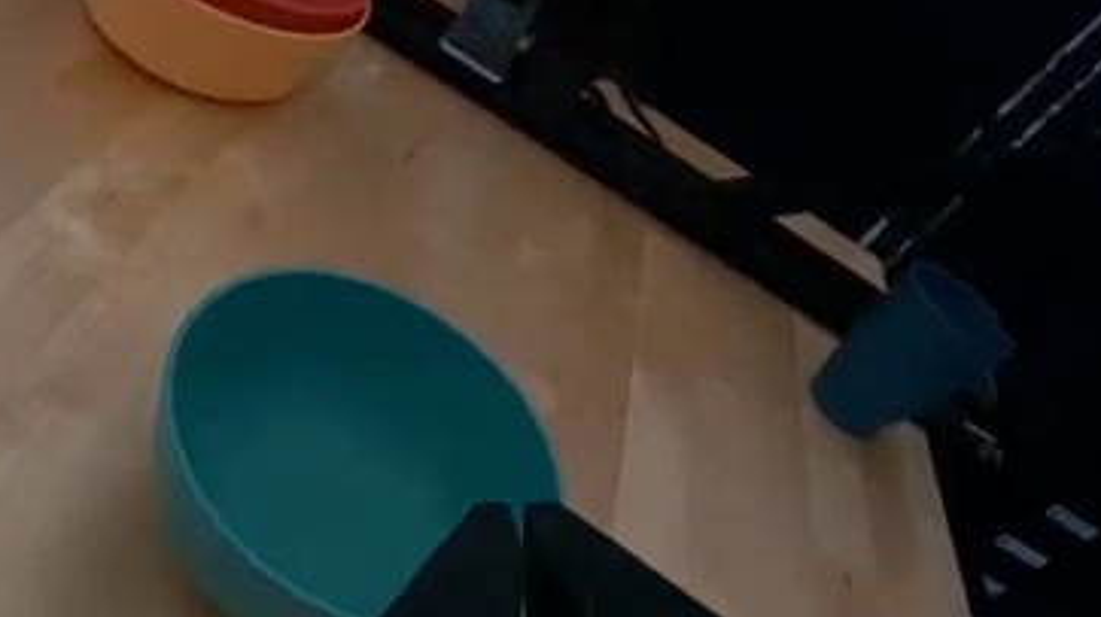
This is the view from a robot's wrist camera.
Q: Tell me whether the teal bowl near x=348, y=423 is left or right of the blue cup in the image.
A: Left.
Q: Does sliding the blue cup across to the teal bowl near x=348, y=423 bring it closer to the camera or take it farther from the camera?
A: Closer.
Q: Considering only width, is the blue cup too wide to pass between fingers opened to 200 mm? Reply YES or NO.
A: NO.
